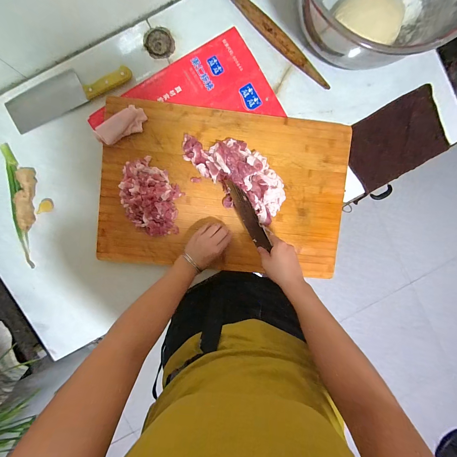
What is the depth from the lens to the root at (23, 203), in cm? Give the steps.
Edges: (26, 167), (24, 231)
Physical span across the line of sight ≈ 14.5 cm
Span in the image = √((26 − 24)² + (231 − 167)²) = 64 px
Focal length ≈ 240 px
Depth = focal length × physical span ÷ span in the image = 240 × 14.5 ÷ 64 = 54.4 cm
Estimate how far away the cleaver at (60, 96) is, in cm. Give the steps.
Edges: (13, 122), (125, 66)
Physical span across the line of sight ≈ 28.0 cm
Span in the image = √((125 − 13)² + (122 − 66)²) = 125 px
Depth = focal length × physical span ÷ span in the image = 240 × 28.0 ÷ 125 = 53.8 cm
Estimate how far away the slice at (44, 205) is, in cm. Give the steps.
Edges: (37, 207), (54, 207)
Physical span across the line of sight ≈ 3.8 cm
Span in the image = 54 − 37 = 17 px
Depth = focal length × physical span ÷ span in the image = 240 × 3.8 ÷ 17 = 53.6 cm
